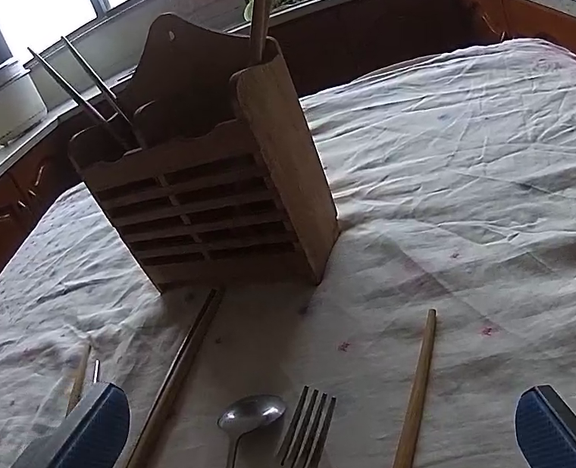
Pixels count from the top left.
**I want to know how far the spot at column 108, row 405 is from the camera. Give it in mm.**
Close to 99 millimetres.

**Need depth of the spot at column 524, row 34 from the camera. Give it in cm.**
Close to 75.9 centimetres.

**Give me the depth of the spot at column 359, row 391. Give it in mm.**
It's roughly 215 millimetres from the lens.

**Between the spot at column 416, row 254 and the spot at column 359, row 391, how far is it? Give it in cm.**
Roughly 10.0 centimetres in a straight line.

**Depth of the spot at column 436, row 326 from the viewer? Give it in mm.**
It's about 229 millimetres away.

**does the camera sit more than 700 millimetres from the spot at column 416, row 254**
No.

